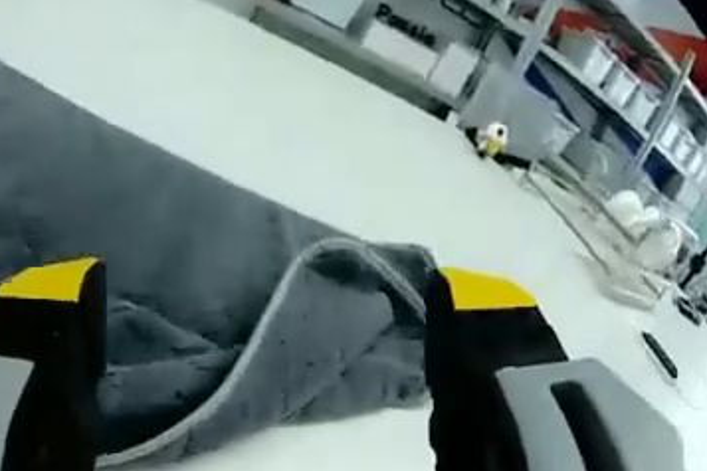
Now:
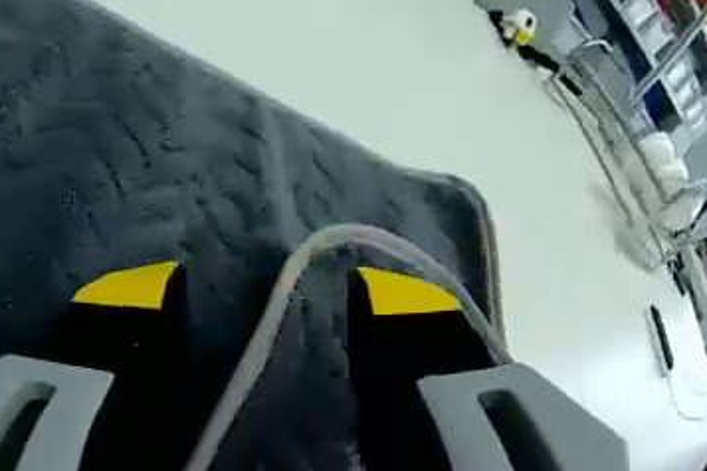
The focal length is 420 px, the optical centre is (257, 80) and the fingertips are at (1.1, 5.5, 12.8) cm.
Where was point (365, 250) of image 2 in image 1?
[358, 260]
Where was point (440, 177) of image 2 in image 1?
[402, 245]
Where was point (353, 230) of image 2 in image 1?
[347, 242]
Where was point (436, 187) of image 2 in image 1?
[399, 252]
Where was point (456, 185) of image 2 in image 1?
[414, 249]
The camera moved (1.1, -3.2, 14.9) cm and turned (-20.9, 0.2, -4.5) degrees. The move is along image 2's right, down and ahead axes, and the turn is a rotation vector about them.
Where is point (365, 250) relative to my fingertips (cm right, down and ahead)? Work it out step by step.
In image 1: (358, 260)
Lens distortion: too large to triangulate
Estimated depth ≈ 17.8 cm
Right of the camera ≈ 5.0 cm
Down from the camera ≈ 7.8 cm
From the fingertips = (right, down, depth) - fingertips = (5.0, 7.8, 17.8) - (1.1, 5.5, 12.8) = (3.9, 2.3, 5.0) cm
Between the fingers? no
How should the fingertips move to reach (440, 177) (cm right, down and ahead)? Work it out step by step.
In image 1: (402, 245)
Lens distortion: too large to triangulate
Estimated depth ≈ 23.8 cm
Right of the camera ≈ 11.3 cm
Down from the camera ≈ 6.0 cm
From the fingertips = (right, down, depth) - fingertips = (11.3, 6.0, 23.8) - (1.1, 5.5, 12.8) = (10.2, 0.5, 11.0) cm
Between the fingers? no
